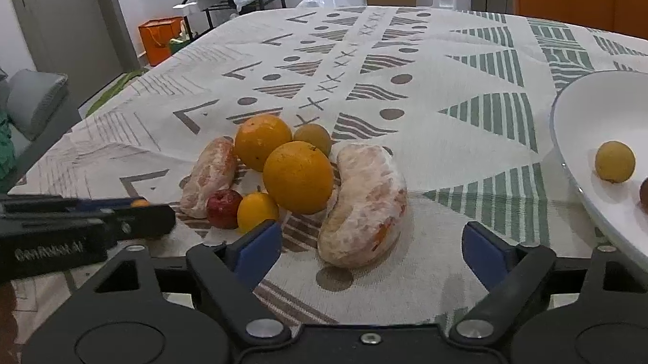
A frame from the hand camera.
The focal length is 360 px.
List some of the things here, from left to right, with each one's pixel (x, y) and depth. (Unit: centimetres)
- orange box: [156, 34], 209.2 cm
- red round fruit: [222, 207], 19.1 cm
- orange fruit: [254, 208], 18.6 cm
- orange fruit: [257, 138], 22.2 cm
- orange fruit: [298, 176], 18.9 cm
- brown round fruit: [313, 134], 23.6 cm
- green round fruit: [615, 162], 18.2 cm

